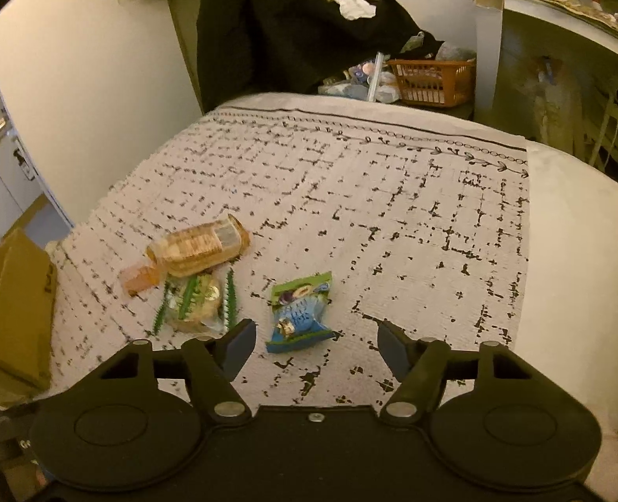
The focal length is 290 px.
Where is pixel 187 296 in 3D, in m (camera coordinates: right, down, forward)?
(-0.102, 0.038, 0.230)

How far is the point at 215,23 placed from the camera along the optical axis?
1.450ft

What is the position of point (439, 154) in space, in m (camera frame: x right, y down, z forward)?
(0.154, -0.116, 0.310)

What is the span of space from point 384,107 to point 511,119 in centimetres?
44.4

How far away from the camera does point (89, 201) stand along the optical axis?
1.103 meters

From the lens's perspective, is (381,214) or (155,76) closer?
(381,214)

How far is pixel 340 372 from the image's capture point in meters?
0.173

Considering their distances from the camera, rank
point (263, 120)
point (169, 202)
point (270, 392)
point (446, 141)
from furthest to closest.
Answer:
1. point (263, 120)
2. point (169, 202)
3. point (446, 141)
4. point (270, 392)

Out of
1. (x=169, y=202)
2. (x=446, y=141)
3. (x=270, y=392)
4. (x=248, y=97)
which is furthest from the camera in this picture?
(x=248, y=97)

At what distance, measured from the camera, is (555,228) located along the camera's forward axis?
0.212 metres

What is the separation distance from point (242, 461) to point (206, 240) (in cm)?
22.7

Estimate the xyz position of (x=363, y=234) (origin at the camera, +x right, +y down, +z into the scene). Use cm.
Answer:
(4.8, -1.5, 25.3)

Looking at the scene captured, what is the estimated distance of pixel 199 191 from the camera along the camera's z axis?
1.167ft

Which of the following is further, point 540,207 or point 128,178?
point 128,178

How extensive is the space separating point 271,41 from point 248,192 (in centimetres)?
32.6

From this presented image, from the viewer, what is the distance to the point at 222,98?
1.909ft

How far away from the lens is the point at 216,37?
1.513 feet

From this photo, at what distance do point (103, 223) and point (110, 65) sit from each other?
1.146 metres

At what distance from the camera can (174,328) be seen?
0.229 meters

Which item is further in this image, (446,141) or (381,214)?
(446,141)

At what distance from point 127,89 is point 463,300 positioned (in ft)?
5.049

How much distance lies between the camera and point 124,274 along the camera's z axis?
0.267 meters

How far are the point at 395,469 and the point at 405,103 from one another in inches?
21.54
